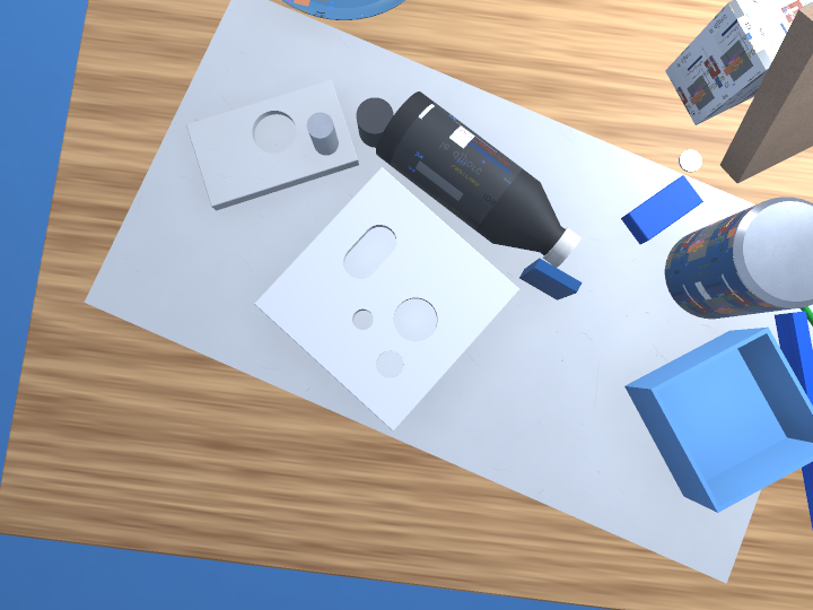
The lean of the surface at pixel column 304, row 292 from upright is 90 deg.
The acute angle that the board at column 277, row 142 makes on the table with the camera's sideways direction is 18 deg.
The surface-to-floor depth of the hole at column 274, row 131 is 8 millimetres.
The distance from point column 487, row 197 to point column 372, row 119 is 114 millimetres.
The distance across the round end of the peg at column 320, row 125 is 20 millimetres.
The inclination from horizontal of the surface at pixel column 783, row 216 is 0 deg.
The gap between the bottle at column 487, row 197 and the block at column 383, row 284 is 8 millimetres.
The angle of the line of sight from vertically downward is 5 deg.
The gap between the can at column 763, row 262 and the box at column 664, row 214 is 15 millimetres.
